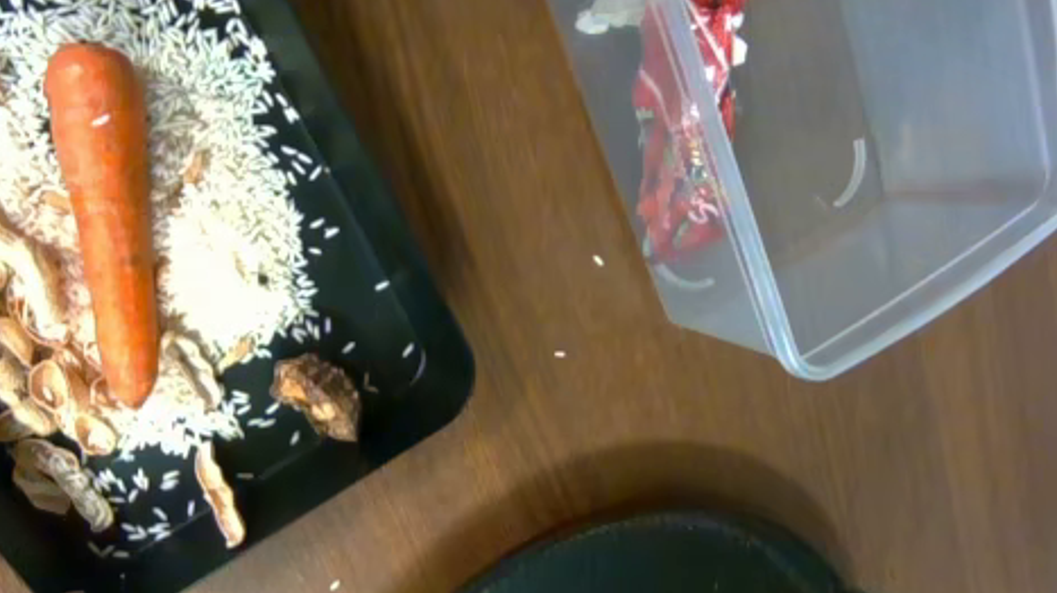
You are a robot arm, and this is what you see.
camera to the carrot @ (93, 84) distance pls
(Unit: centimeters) 24.9cm.
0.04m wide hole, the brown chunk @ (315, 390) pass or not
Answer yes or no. Yes.
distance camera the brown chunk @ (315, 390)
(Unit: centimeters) 30.6cm.
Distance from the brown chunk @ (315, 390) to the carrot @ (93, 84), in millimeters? 136mm.
